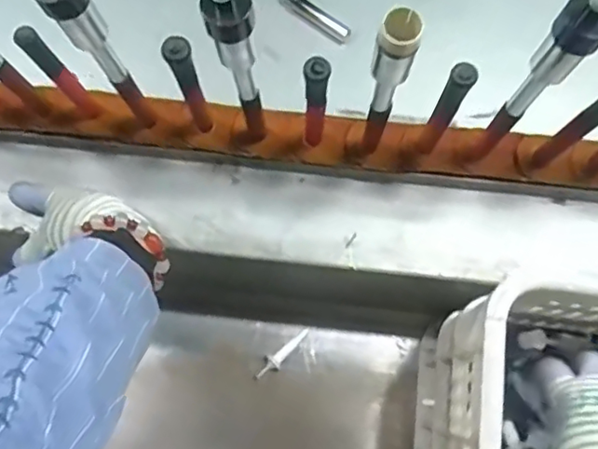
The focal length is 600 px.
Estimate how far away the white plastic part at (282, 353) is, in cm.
70.5
